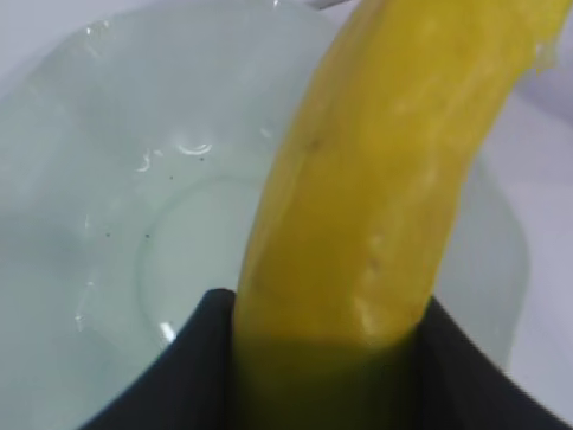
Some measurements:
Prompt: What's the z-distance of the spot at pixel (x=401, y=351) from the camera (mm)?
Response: roughly 95 mm

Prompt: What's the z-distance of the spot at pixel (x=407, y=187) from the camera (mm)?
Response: roughly 90 mm

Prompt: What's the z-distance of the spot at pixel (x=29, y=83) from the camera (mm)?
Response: roughly 233 mm

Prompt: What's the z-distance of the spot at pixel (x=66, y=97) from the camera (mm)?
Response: roughly 243 mm

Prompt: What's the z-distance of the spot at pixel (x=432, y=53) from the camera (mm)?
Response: roughly 90 mm

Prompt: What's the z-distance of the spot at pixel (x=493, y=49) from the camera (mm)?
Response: roughly 92 mm

